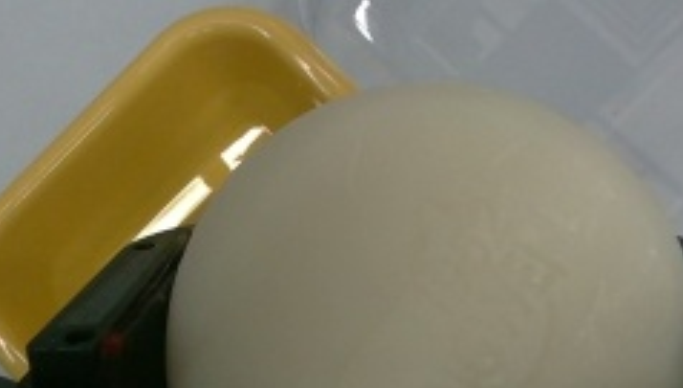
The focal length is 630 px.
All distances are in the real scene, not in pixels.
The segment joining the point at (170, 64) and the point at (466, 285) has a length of 3.6 inches.
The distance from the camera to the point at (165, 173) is 6.0 inches.
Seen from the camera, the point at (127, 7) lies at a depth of 7.0 inches.
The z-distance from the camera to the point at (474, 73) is 6.5 inches.
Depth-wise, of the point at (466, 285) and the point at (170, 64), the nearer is the point at (466, 285).
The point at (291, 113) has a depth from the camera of 5.8 inches.
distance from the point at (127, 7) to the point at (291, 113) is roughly 2.6 inches
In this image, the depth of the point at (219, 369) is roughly 2.8 inches.
